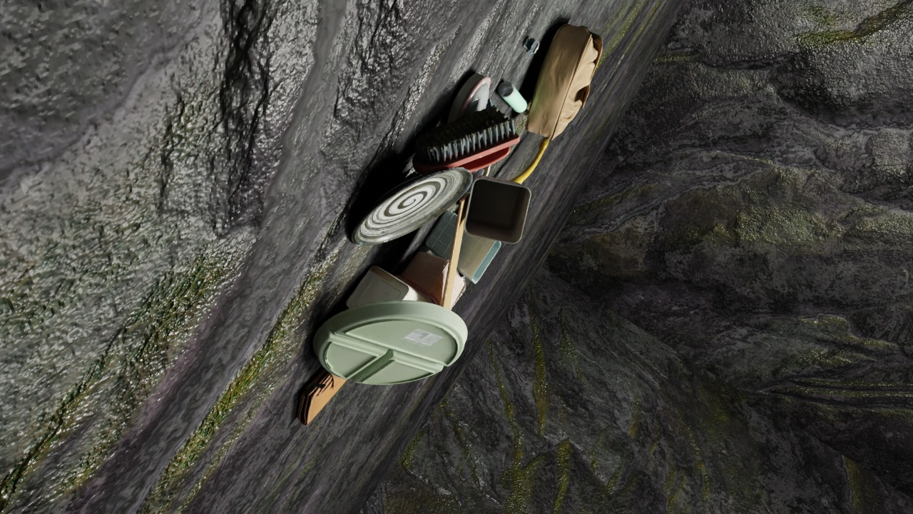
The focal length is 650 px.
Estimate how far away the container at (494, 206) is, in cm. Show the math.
Edges: (504, 180), (490, 239)
Actual span across the line of sight ≈ 9.6 cm
Span in the image = √((504 − 490)² + (239 − 180)²) = 61 px
Distance = focal length × actual span ÷ span in the image = 650 × 9.6 ÷ 61 = 102.3 cm
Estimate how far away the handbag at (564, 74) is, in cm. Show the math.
Edges: (581, 26), (546, 138)
Actual span across the line of sight ≈ 21.4 cm
Span in the image = √((581 − 546)² + (138 − 26)²) = 117 px
Distance = focal length × actual span ÷ span in the image = 650 × 21.4 ÷ 117 = 118.9 cm
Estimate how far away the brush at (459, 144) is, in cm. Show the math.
Edges: (412, 162), (517, 127)
Actual span across the line of sight ≈ 14.8 cm
Span in the image = √((517 − 412)² + (162 − 127)²) = 111 px
Distance = focal length × actual span ÷ span in the image = 650 × 14.8 ÷ 111 = 86.7 cm
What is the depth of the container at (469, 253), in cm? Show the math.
Edges: (432, 228), (489, 265)
Actual span across the line of sight ≈ 12.4 cm
Span in the image = √((489 − 432)² + (265 − 228)²) = 68 px
Distance = focal length × actual span ÷ span in the image = 650 × 12.4 ÷ 68 = 118.5 cm
